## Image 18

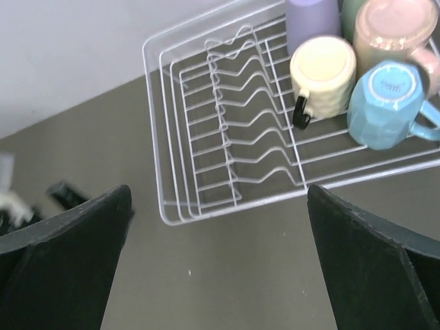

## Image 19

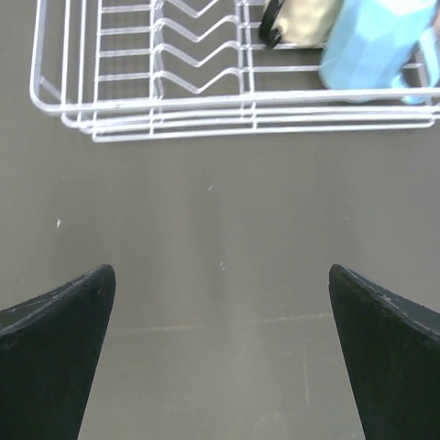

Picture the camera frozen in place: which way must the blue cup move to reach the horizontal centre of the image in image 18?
left
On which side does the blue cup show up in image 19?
right
